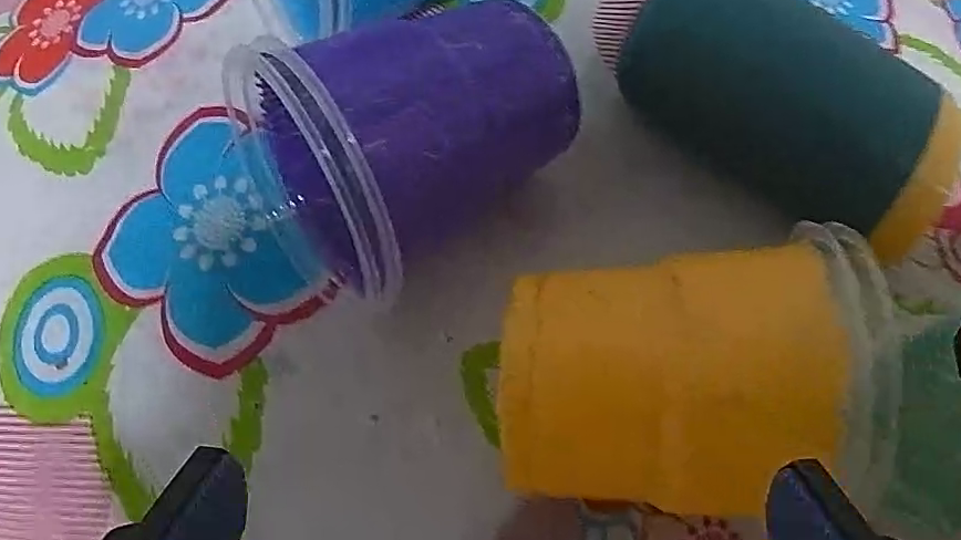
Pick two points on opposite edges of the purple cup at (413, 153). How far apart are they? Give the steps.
Real size ≈ 5.9 cm
Edge pixels: (389, 21), (431, 249)
Size in pixels = √((431 − 389)² + (249 − 21)²) = 232 px
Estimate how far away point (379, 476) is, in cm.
17.4
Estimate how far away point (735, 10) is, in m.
0.185
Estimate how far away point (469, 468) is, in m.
0.176
